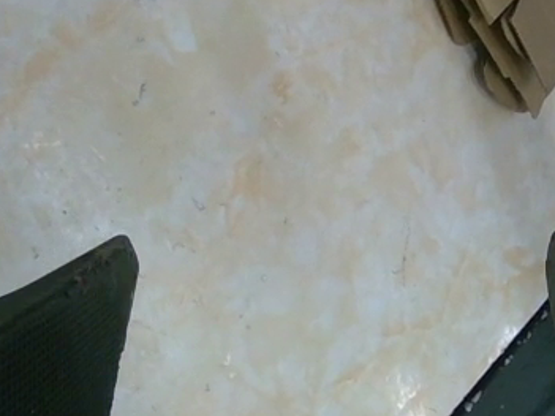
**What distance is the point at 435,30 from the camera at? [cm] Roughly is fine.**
40 centimetres

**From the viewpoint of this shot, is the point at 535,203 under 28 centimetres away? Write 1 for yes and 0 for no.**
0

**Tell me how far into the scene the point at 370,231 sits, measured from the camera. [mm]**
356 millimetres

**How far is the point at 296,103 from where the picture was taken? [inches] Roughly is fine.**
13 inches

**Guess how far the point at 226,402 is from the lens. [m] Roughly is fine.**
0.30 metres

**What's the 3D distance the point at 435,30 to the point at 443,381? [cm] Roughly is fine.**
20 centimetres

